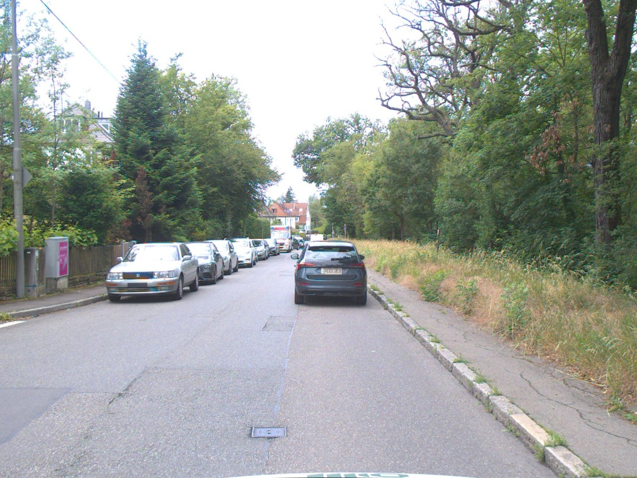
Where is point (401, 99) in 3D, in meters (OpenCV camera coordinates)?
(5.79, -9.28, 44.69)

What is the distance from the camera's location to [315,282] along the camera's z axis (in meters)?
14.1

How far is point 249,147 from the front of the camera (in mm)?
50059

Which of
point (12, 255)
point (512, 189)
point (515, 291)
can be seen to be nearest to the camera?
point (515, 291)

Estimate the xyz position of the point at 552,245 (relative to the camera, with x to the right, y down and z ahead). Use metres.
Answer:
(8.37, 0.20, 22.91)

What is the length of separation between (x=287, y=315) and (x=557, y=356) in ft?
21.3

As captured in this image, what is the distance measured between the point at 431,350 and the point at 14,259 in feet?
34.1

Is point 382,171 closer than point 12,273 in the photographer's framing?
No

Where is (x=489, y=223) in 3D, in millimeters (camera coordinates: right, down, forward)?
(7529, -664, 28301)

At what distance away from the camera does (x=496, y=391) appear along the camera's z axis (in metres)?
6.08

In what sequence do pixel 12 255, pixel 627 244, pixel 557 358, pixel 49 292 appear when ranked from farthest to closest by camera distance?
pixel 627 244 → pixel 49 292 → pixel 12 255 → pixel 557 358

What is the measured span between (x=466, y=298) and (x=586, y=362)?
6.13 meters

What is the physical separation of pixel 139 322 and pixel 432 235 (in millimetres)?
30490

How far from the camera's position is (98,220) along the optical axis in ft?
68.3

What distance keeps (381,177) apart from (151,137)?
17731mm

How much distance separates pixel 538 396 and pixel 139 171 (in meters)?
25.9

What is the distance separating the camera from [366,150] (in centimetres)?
7625

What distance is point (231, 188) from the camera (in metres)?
46.4

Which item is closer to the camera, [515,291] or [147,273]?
[515,291]

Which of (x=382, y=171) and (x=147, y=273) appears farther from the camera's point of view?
(x=382, y=171)

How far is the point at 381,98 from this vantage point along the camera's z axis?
42.2m

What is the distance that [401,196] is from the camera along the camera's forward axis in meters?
42.1

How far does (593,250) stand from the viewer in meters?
18.5
